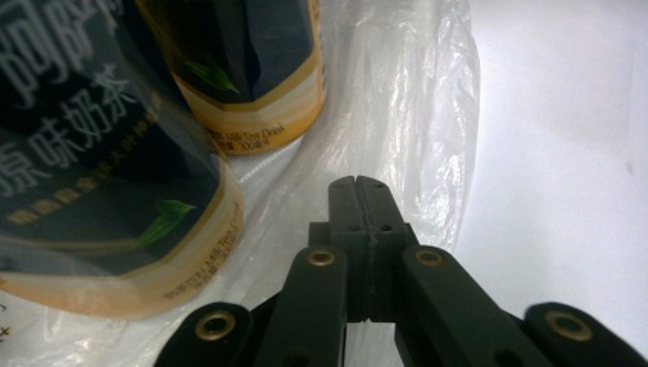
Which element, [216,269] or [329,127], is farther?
[329,127]

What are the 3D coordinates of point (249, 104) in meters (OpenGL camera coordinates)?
(-0.023, 0.024, -0.101)

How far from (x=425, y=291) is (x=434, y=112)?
0.088 meters

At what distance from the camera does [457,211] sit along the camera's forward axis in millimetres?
109

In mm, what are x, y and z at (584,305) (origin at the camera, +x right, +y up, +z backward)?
(86, -40, -109)

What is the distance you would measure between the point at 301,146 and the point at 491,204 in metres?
0.074

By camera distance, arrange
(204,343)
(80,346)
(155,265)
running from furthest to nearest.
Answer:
(80,346) → (155,265) → (204,343)

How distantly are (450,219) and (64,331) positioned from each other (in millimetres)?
120

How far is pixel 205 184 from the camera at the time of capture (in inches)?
3.17

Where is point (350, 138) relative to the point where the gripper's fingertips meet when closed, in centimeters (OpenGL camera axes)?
(0.0, 2.4, -0.5)

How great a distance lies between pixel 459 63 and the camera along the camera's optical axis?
150 millimetres

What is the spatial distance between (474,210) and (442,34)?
9.0 centimetres

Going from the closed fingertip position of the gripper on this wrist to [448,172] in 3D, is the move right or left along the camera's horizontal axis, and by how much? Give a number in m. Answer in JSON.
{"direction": "right", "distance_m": 0.033}

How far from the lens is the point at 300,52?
9.8cm

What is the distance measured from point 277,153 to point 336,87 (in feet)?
0.135

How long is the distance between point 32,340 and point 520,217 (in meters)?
0.162

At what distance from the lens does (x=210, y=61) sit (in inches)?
3.46

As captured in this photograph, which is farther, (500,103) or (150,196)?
(500,103)

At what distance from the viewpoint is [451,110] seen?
13.2 cm

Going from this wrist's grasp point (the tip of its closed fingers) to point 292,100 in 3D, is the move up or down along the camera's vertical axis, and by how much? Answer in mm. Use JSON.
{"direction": "up", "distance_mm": 35}

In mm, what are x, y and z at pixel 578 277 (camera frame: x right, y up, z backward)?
(87, -32, -113)

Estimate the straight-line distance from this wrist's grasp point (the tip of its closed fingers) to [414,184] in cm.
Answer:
2.2

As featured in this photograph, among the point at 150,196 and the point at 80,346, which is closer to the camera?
the point at 150,196

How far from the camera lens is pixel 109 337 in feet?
0.317

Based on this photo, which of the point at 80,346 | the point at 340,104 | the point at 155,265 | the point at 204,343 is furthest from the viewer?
the point at 340,104

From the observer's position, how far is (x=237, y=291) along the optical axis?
0.089 m

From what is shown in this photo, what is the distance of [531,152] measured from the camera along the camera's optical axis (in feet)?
0.442
